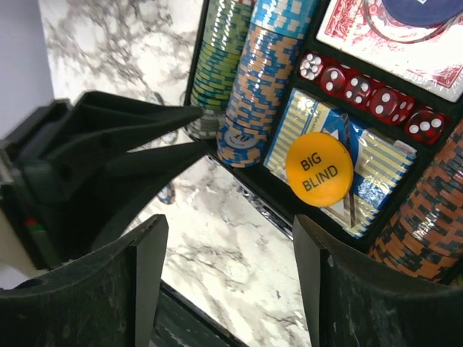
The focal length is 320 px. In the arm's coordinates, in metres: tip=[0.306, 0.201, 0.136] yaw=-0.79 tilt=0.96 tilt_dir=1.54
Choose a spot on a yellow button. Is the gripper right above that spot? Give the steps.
Yellow button: pixel (318, 162)
Where the gripper would land: (325, 187)
Gap right in the picture ≈ -0.005 m
Gap up in the picture ≈ 0.015 m
Picture right, in the arm's axes = (cos(yaw), sin(yaw)) = (cos(-0.79), sin(-0.79)) = (0.704, -0.710)
Picture up, in the arm's axes = (-sin(yaw), cos(yaw)) = (0.710, 0.704)
Move = gap right × picture right + gap up × picture up = -0.005 × (0.704, -0.710) + 0.015 × (0.710, 0.704) = (0.007, 0.014) m
Target = tip + move = (0.306, 0.201) + (0.007, 0.014) = (0.313, 0.215) m
Length of the move = √(0.007² + 0.014²) = 0.016 m
Lined up (within 0.02 m)? 0.016 < 0.02, so yes
